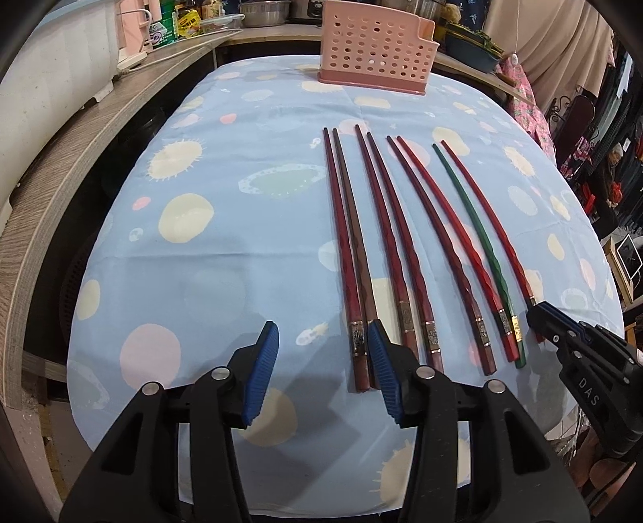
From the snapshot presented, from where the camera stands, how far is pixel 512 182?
0.752ft

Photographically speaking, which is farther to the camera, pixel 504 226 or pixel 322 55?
pixel 322 55

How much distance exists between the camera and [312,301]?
0.475 feet

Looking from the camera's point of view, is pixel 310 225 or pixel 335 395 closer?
pixel 335 395

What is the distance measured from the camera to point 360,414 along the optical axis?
0.11 meters

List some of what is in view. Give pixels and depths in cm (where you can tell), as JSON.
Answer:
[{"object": "blue spotted tablecloth", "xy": [200, 281], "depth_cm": 14.5}, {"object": "pink perforated utensil basket", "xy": [373, 44]}, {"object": "white appliance", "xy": [48, 65]}, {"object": "curved wooden counter", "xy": [60, 169]}]

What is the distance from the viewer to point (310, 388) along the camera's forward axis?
12.0cm

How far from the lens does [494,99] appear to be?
25.95 inches

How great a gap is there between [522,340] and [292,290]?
176 mm

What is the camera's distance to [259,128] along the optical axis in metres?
0.23

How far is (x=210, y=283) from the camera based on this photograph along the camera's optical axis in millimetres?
145

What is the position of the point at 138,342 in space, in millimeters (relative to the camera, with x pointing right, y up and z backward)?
(-118, -53, -120)

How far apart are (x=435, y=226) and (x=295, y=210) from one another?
0.358 ft

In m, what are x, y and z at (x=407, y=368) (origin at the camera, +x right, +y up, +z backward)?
(0.031, -0.039, -0.081)

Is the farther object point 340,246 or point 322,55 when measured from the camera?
point 322,55

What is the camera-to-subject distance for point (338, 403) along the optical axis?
0.381ft

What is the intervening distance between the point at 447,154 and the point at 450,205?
90 millimetres

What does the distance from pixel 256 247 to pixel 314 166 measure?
0.09 m
